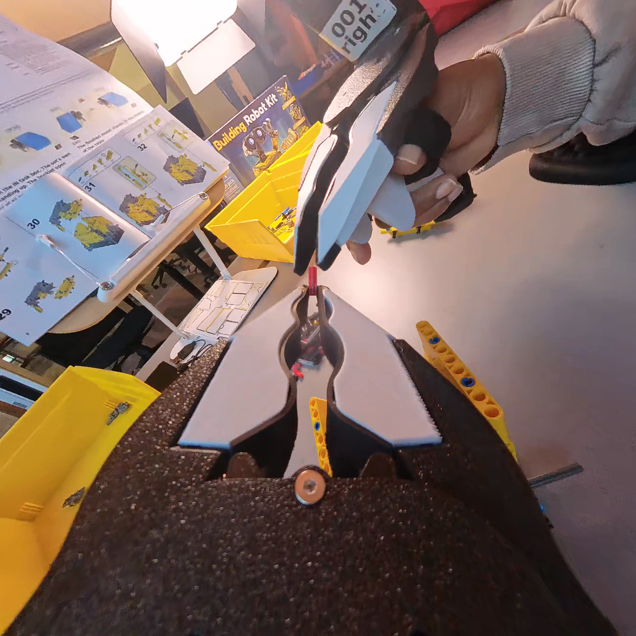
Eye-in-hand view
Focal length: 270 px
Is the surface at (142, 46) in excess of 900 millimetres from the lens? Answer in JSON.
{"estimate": false}

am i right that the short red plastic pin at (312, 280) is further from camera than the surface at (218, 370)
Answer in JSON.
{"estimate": true}

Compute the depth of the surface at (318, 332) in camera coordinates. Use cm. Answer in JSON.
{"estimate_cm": 30.5}

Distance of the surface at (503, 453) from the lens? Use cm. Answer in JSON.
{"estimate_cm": 6.2}

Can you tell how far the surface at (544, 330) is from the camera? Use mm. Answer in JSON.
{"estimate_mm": 189}

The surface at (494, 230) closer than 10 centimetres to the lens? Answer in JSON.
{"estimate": false}

